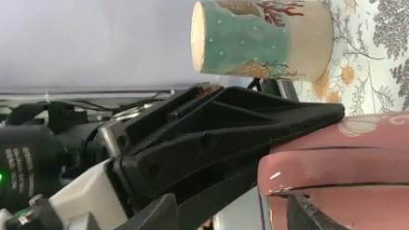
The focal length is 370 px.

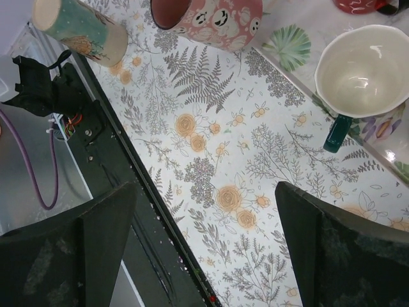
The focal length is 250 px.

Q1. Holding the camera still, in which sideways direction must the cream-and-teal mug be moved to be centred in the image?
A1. right

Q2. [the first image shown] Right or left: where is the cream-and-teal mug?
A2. right

